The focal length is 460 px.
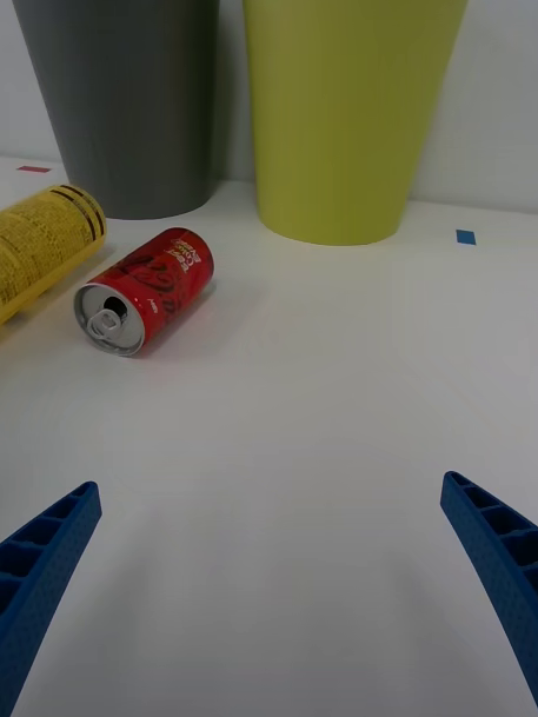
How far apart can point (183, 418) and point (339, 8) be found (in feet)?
1.014

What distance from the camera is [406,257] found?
45.0 centimetres

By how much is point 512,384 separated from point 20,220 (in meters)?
0.357

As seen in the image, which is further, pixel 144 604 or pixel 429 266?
pixel 429 266

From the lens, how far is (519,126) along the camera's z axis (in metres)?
0.507

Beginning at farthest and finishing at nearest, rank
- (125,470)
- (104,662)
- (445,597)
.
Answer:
(125,470), (445,597), (104,662)

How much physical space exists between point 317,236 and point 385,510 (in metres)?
0.309

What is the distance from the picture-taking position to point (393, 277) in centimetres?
41.4

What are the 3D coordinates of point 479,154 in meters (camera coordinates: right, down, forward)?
(0.247, -0.239, 0.533)

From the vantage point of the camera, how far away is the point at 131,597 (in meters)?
0.185

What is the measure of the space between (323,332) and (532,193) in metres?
0.392

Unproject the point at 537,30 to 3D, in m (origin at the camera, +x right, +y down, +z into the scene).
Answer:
(0.268, -0.328, 0.455)

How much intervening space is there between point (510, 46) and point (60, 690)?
0.621 meters

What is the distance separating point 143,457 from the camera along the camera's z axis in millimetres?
242

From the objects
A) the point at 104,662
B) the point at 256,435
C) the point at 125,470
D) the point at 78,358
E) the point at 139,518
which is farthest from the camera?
the point at 78,358

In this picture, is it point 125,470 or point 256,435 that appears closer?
point 125,470

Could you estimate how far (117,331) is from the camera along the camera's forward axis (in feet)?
0.985

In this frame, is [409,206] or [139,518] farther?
[409,206]

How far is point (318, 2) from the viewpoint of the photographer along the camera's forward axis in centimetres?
33.0

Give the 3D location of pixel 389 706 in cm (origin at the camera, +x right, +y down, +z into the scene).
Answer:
(4.2, 12.1, 15.8)

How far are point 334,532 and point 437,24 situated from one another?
373mm

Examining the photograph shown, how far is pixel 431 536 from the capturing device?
21.1 cm

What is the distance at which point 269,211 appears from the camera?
47.8cm
